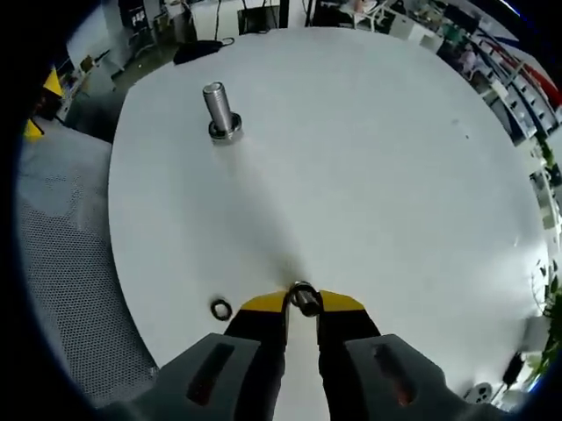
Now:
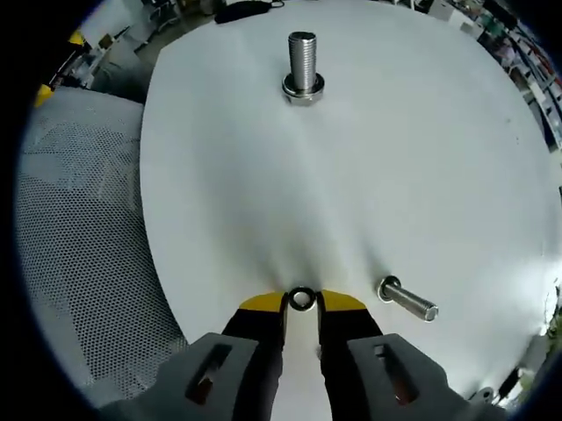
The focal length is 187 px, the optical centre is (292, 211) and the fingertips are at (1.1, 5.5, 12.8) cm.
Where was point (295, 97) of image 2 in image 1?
[219, 139]
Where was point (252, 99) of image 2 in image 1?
[189, 142]
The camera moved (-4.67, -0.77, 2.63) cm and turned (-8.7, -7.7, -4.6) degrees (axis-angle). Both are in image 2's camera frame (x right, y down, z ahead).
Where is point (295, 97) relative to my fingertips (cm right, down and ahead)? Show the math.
In image 1: (219, 139)
Lens distortion: too large to triangulate
Estimated depth ≈ 13.6 cm
Right of the camera ≈ 0.2 cm
Down from the camera ≈ -9.6 cm
From the fingertips = (right, down, depth) − fingertips = (0.2, -9.6, 13.6) − (1.1, 5.5, 12.8) = (-0.9, -15.1, 0.8) cm
Is that point where the fingertips would close? no
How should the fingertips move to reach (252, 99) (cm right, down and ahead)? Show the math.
In image 1: (189, 142)
Lens distortion: too large to triangulate
Estimated depth ≈ 14.9 cm
Right of the camera ≈ -3.8 cm
Down from the camera ≈ -10.5 cm
From the fingertips = (right, down, depth) − fingertips = (-3.8, -10.5, 14.9) − (1.1, 5.5, 12.8) = (-4.9, -16.0, 2.1) cm
Is that point where the fingertips would close? no
